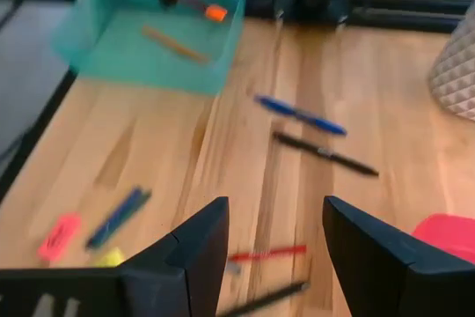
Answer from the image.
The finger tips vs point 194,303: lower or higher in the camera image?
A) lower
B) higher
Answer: B)
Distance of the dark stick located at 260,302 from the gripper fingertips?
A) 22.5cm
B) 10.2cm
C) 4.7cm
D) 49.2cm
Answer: A)
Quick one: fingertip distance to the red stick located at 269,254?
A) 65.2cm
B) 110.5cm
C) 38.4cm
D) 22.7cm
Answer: D)
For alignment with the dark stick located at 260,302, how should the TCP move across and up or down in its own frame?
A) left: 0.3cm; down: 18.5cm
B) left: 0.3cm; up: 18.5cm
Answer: A)
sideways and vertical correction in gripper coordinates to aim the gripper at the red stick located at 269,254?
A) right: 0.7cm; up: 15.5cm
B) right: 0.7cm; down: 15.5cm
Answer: B)
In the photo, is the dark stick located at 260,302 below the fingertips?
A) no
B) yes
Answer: B)
